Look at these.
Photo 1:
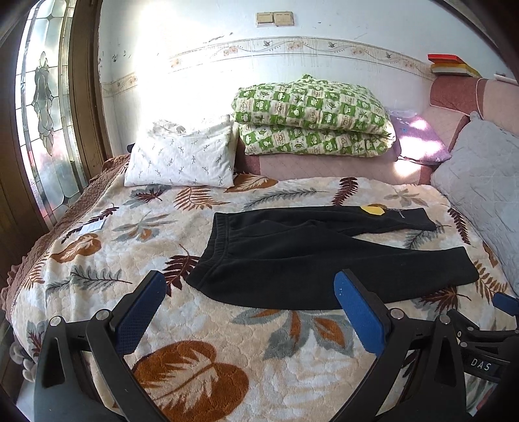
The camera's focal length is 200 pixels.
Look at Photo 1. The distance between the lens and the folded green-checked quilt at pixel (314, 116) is 466mm.
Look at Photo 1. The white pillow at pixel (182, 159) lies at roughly 570mm from the camera.
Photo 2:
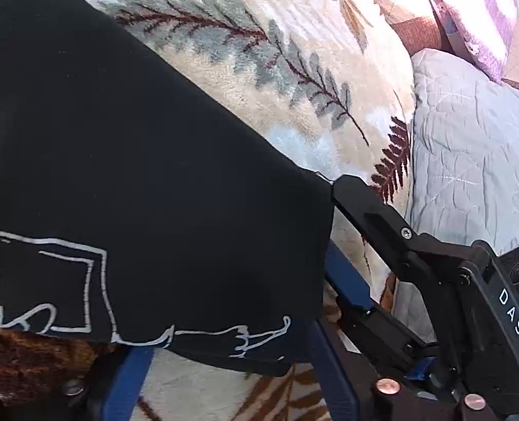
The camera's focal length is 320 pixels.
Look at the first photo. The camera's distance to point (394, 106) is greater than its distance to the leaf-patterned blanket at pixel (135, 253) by 341mm.
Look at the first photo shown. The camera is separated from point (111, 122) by 934mm.
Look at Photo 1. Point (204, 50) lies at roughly 709mm from the camera.
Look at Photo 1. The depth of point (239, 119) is 514mm.
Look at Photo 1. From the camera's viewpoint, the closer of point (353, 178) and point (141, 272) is point (141, 272).
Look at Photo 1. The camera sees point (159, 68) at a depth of 778mm.
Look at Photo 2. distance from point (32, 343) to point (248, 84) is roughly 156mm
